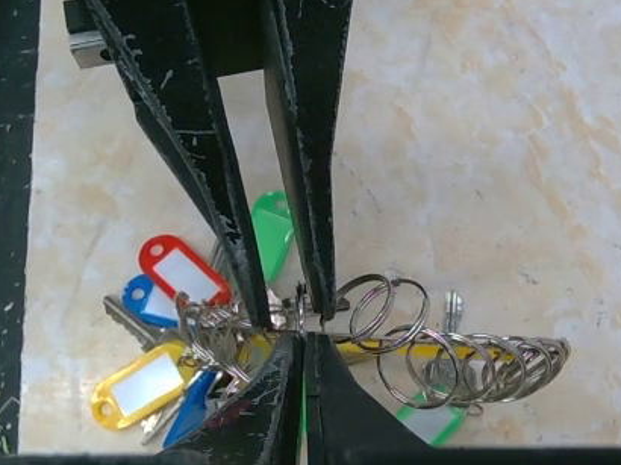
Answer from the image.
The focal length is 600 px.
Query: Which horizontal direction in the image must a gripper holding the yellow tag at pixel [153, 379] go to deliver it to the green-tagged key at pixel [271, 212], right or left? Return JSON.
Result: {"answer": "right"}
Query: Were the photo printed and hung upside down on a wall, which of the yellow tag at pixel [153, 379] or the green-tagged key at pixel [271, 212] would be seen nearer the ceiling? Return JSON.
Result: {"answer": "the yellow tag"}
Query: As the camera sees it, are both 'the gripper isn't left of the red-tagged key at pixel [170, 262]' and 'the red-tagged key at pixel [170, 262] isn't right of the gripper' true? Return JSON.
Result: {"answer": "yes"}
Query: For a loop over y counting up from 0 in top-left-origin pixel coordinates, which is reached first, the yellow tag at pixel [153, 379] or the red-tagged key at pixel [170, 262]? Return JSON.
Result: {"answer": "the red-tagged key"}
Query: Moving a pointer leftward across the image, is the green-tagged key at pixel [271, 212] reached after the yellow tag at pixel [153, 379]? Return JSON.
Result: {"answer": "no"}
